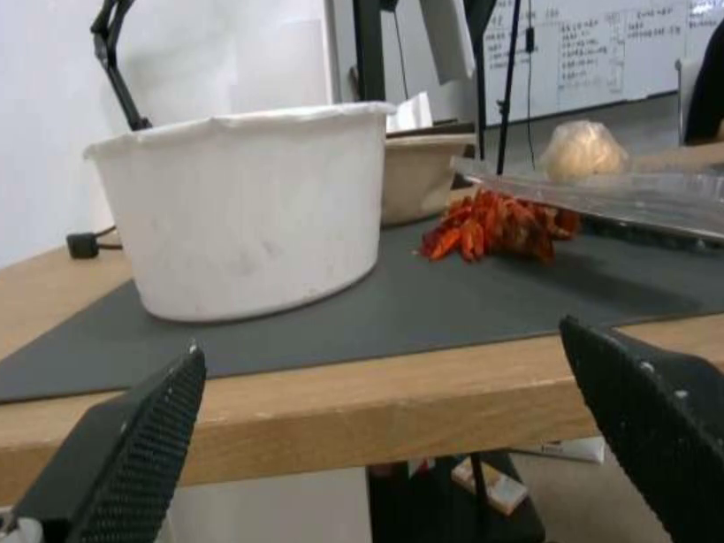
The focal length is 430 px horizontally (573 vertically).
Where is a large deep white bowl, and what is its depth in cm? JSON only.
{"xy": [245, 212], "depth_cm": 25.3}
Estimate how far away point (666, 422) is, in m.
0.079
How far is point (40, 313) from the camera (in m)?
0.368
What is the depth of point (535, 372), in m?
0.165
